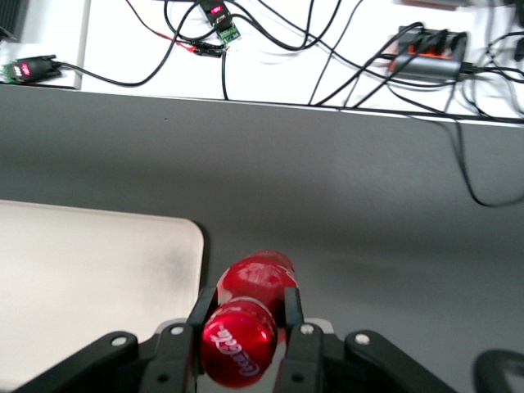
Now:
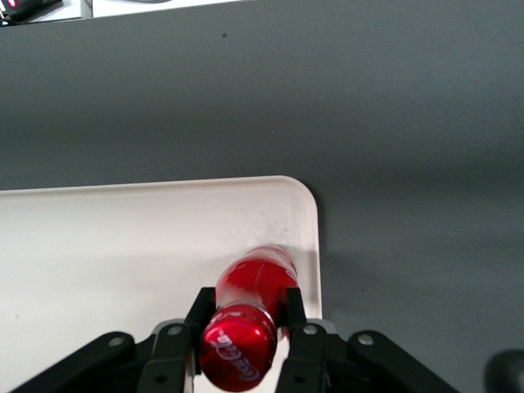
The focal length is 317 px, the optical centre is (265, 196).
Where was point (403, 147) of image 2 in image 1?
[265, 212]
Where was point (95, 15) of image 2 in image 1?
[82, 88]
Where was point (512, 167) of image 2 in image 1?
[329, 235]
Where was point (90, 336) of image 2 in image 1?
[46, 305]
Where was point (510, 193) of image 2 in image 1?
[325, 251]
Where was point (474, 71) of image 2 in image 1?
[317, 170]
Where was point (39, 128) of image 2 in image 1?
[32, 160]
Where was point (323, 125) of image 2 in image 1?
[219, 189]
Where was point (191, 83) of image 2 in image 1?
[138, 147]
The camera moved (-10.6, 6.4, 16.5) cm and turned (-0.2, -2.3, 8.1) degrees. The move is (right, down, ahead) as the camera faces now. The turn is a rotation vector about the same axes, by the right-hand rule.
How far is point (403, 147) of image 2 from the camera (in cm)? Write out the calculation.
Match in image 1: (265, 212)
Lens distortion: small
Without the rotation = (265, 212) rotated by (0.2, 2.3, -8.1) degrees = (280, 210)
Shift in x = 280 - 403 = -123 px
Pixels from centre = 280 - 265 = 15 px
Depth = (focal length · move right - pixels from centre · move ahead) / shift = (317 · (-10.6) - 15 · 16.5) / (-123) = (-3360.2 - 247.5) / (-123) = -3607.7 / (-123) = 29.3 cm
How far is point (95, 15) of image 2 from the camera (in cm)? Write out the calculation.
Match in image 1: (82, 88)
Lens distortion: small
Without the rotation = (82, 88) rotated by (0.2, 2.3, -8.1) degrees = (85, 115)
Shift in y = 115 - 15 = 100 px
Pixels from centre = 115 - 196 = -81 px
Depth = (focal length · move down - pixels from centre · move ahead) / shift = (317 · 6.4 - (-81) · 16.5) / 100 = (2028.8 - (-1336.5)) / 100 = 3365.3 / 100 = 33.7 cm
